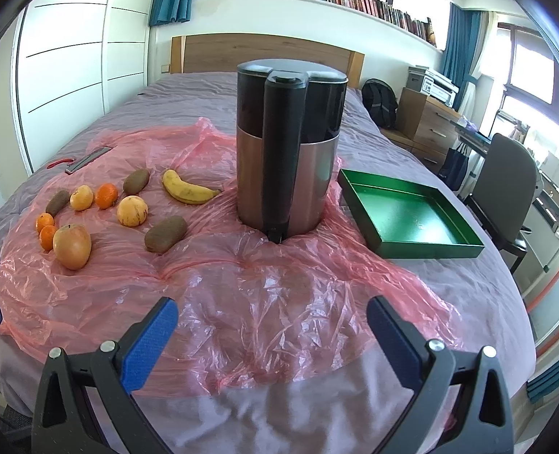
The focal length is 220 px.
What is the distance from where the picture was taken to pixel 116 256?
0.796ft

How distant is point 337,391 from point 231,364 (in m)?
0.10

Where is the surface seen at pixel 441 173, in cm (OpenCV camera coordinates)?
(129.0, -42.9, 139.4)

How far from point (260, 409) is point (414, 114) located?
198.7cm

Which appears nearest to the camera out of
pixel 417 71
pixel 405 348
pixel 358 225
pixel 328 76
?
pixel 405 348

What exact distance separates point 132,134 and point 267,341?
2.086 feet

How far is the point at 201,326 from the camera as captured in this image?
0.20m

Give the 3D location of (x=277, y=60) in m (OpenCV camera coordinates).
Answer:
(0.000, -0.213, 0.226)

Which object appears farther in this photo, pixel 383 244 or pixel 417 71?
pixel 417 71

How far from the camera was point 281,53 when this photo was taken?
4.396ft

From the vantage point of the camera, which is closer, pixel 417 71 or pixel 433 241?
pixel 433 241

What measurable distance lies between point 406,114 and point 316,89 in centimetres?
188.2

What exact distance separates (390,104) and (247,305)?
190.4cm

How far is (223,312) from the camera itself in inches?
8.33

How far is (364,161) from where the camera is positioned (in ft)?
1.84

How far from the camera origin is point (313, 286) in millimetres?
239

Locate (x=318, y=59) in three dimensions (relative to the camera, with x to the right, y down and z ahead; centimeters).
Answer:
(31.9, -131.0, 136.5)

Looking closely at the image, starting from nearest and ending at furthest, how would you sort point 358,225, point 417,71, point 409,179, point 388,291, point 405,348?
point 405,348 → point 388,291 → point 358,225 → point 409,179 → point 417,71

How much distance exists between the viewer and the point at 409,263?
0.30m

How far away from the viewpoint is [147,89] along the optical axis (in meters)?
1.06

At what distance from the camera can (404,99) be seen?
4.921 ft

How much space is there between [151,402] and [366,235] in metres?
0.34

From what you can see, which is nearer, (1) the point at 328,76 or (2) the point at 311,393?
(2) the point at 311,393
